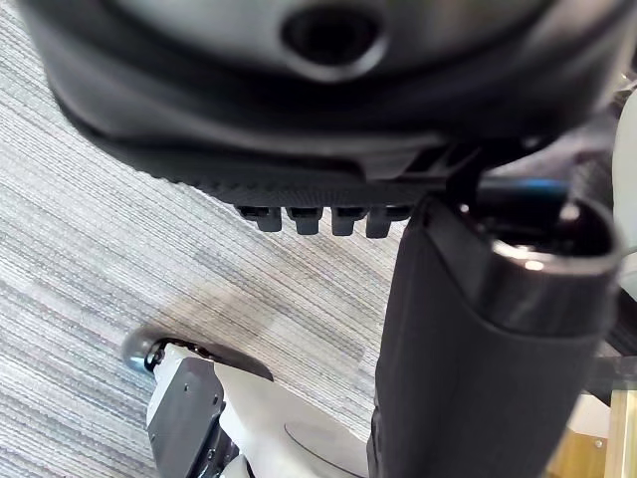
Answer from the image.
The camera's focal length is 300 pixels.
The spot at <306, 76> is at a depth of 3.8 cm.
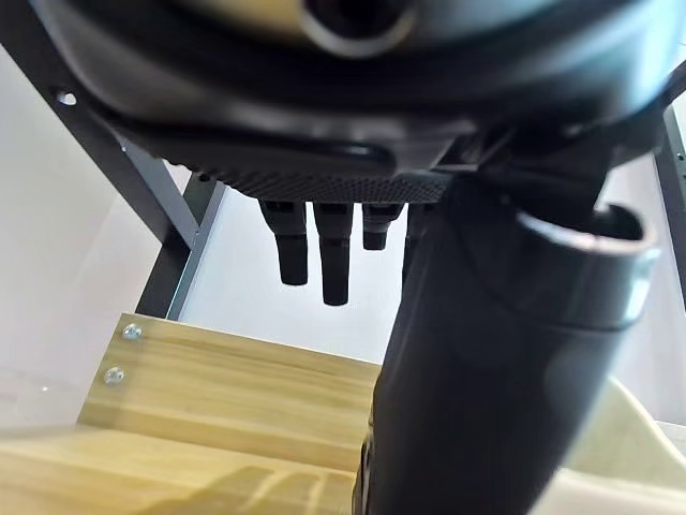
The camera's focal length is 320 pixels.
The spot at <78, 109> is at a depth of 12.7 cm.
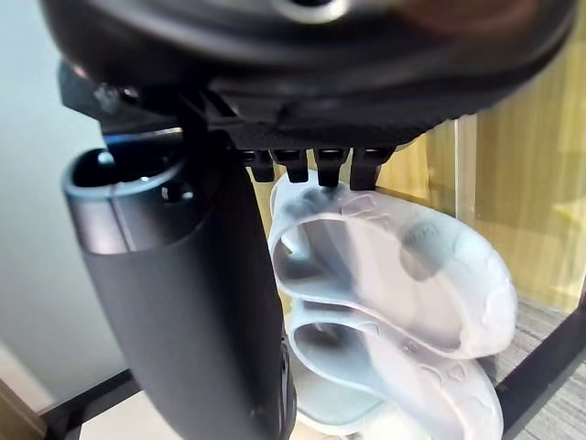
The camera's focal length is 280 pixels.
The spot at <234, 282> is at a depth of 6.1 cm.
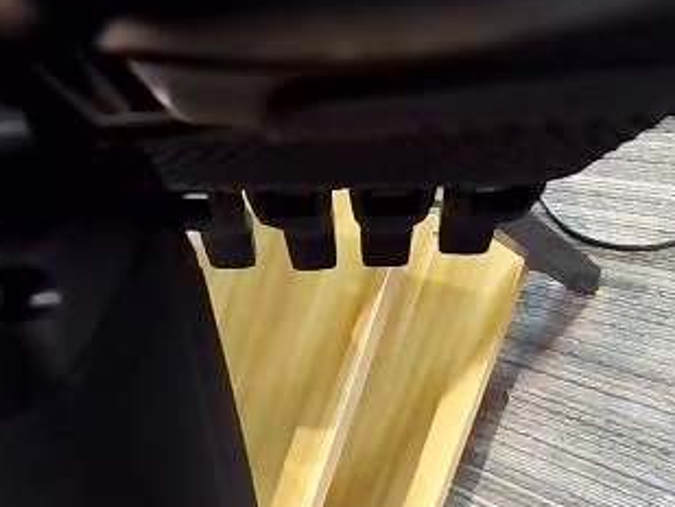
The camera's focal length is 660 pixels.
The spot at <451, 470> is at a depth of 54.5 cm.
